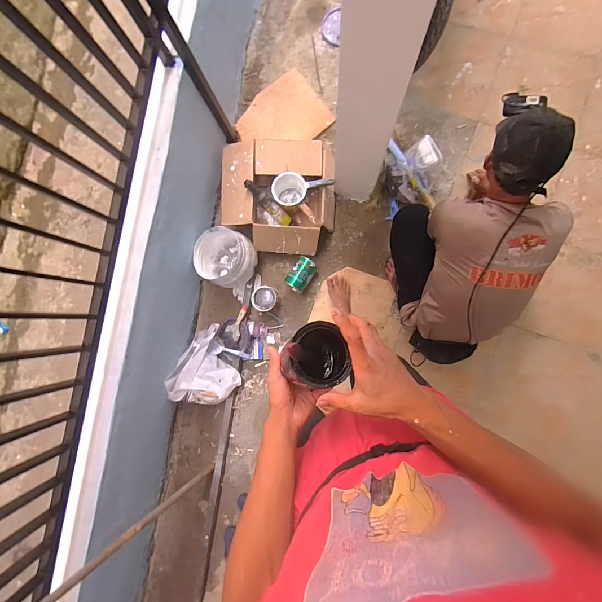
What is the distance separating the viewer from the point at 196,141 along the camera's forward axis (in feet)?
3.947

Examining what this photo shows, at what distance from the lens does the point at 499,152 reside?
2.692ft

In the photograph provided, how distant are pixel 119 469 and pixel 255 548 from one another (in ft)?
3.171

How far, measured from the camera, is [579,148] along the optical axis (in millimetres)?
1408

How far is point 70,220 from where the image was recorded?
1.746m

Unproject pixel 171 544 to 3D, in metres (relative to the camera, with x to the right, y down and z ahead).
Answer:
(-0.634, 1.190, 1.508)

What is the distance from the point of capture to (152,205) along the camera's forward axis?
3.467 ft

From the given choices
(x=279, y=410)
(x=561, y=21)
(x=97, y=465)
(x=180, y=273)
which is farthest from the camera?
(x=561, y=21)

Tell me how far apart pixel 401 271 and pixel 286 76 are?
1096 millimetres

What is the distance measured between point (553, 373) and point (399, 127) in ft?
4.195

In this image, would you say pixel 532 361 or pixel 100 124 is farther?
pixel 100 124

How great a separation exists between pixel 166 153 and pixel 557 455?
2023 mm

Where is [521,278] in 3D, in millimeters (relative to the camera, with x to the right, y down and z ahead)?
(629, -62, 906)

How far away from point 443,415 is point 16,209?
2.306 meters

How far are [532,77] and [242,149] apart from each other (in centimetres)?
137.8

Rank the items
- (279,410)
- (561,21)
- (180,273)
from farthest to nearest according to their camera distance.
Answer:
(561,21) → (180,273) → (279,410)

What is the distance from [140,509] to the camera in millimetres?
1301

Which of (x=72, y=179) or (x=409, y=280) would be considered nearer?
(x=409, y=280)

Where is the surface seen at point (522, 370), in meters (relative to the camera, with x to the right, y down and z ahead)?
(0.958, 0.304, 1.367)

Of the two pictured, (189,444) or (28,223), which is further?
(28,223)

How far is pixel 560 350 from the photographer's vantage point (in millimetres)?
1344

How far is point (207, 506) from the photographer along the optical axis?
57.93 inches

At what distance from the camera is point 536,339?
1.353m
